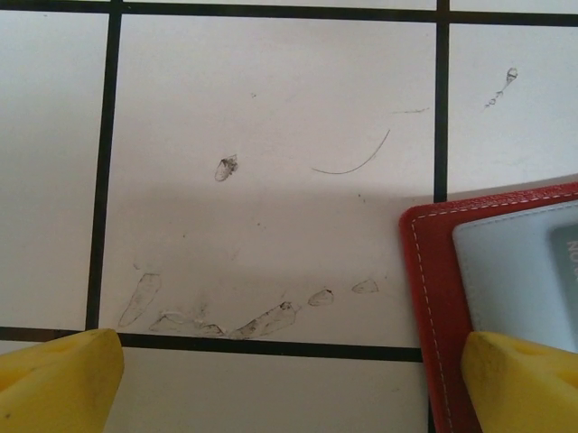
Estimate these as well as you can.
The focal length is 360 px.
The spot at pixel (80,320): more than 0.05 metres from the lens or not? yes
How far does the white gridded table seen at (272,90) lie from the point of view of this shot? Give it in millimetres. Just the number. 106
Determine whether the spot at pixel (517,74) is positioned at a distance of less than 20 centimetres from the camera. yes
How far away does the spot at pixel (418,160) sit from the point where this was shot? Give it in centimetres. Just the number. 10.4
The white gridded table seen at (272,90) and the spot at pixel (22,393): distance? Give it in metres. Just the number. 0.092
